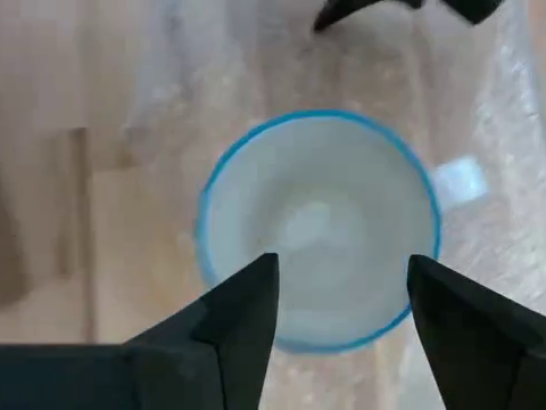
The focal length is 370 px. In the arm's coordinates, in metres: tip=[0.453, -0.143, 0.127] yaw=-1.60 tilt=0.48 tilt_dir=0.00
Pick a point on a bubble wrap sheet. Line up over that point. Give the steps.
Bubble wrap sheet: pixel (431, 74)
Where the gripper would land: (334, 266)
Error right in the picture: about 0.064 m
Error up in the picture: about 0.123 m
Picture right, in the arm's axes = (cos(yaw), sin(yaw)) = (cos(-1.60), sin(-1.60)) = (-0.029, -1.000)
Picture up, in the arm's axes = (-sin(yaw), cos(yaw)) = (1.000, -0.029)
Move = error right * picture right + error up * picture up = 0.064 * (-0.029, -1.000) + 0.123 * (1.000, -0.029) = (0.121, -0.068) m
Target = tip + move = (0.453, -0.143) + (0.121, -0.068) = (0.574, -0.211) m
Length of the move = sqrt(0.121^2 + (-0.068)^2) = 0.139 m
Lined up before the move (within 0.02 m)? 0.139 >= 0.02, so no
